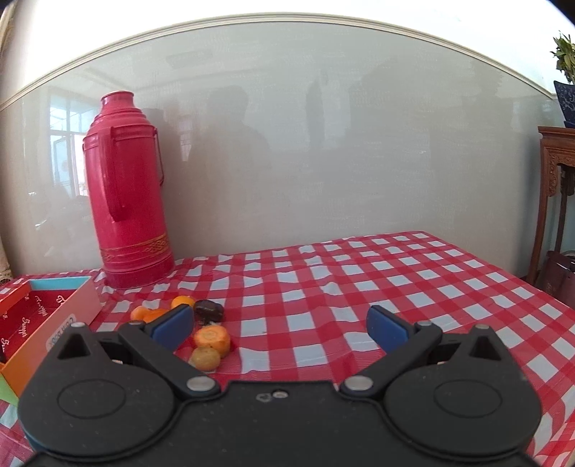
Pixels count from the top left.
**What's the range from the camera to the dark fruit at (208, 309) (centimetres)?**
That's 30.7 cm.

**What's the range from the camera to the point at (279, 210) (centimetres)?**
That's 57.6 cm.

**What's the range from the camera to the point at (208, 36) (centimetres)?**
That's 44.8 cm.

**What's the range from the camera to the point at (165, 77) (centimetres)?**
That's 46.4 cm.

